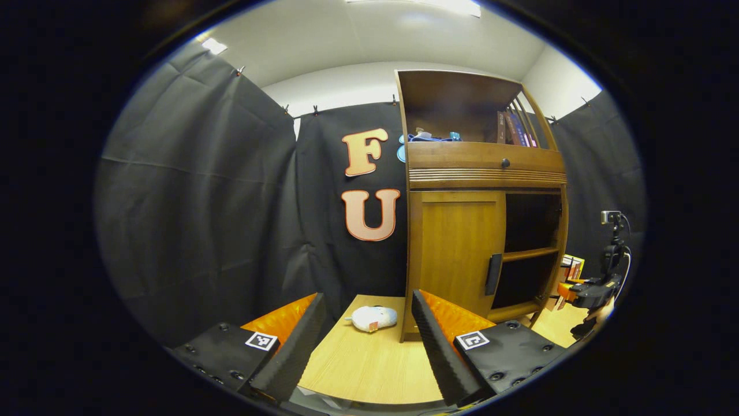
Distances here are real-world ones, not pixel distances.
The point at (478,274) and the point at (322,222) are 39 inches apart.
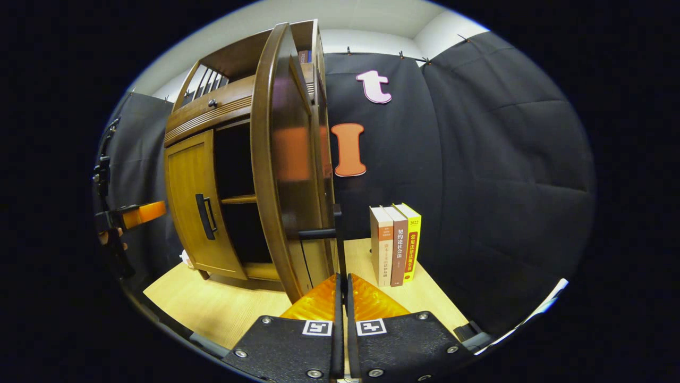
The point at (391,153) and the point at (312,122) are 27 inches apart.
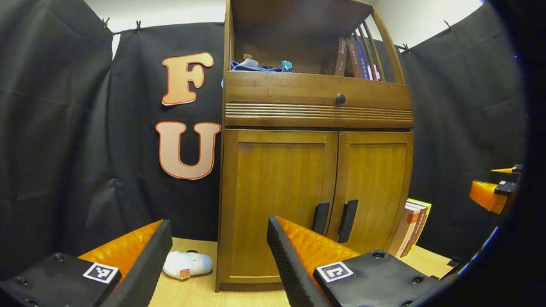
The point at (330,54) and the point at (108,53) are 53 inches apart.
